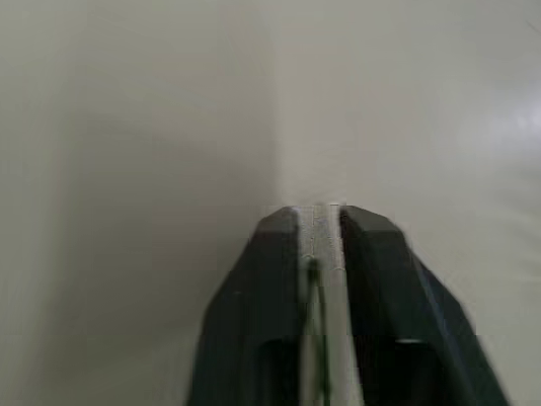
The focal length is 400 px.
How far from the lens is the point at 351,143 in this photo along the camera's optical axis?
0.13 m

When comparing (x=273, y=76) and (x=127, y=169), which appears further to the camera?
(x=273, y=76)

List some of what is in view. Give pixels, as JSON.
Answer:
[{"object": "bare stem", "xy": [323, 361]}]

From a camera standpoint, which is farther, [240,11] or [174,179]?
[240,11]

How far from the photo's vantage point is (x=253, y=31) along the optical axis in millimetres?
120

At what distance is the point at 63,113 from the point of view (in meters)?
0.09

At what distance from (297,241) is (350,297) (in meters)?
0.02

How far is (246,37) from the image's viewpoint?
0.12m

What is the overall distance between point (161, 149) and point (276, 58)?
51 millimetres

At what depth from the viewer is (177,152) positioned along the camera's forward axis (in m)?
0.10

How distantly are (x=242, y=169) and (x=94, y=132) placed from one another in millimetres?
37

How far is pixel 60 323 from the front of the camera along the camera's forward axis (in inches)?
2.97

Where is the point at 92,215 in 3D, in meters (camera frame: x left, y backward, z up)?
(0.036, -0.083, -0.002)

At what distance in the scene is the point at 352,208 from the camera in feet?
0.30

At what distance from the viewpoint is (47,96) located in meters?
0.08

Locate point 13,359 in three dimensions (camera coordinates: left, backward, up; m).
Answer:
(0.045, -0.071, -0.027)

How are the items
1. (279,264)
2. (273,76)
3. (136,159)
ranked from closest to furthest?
(279,264)
(136,159)
(273,76)
